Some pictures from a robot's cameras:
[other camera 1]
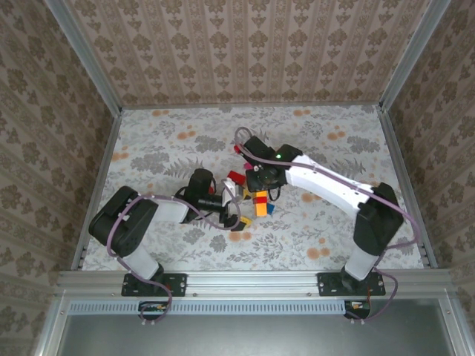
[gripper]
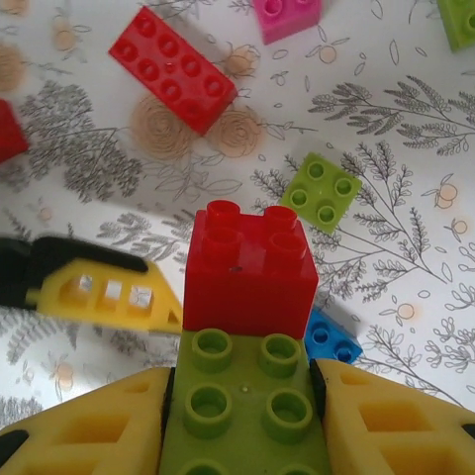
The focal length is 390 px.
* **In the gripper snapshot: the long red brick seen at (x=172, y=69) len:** 2.6 inches
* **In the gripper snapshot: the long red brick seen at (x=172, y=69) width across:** 1.2 inches
